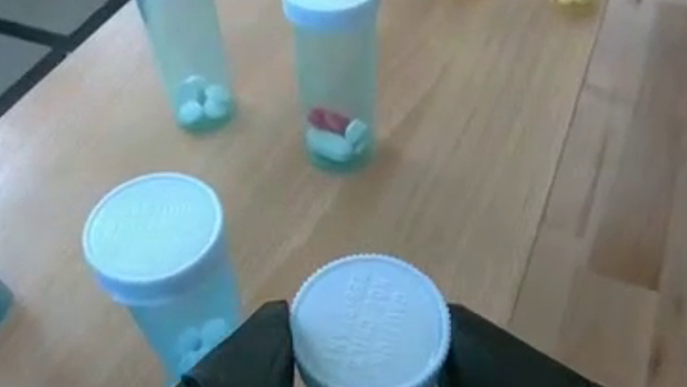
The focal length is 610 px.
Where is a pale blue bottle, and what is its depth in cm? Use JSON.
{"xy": [153, 242], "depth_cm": 10.9}
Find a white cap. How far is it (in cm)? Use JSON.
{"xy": [367, 310], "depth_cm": 9.8}
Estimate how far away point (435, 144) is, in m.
0.20
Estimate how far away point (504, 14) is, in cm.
24.8
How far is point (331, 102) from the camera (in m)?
0.18
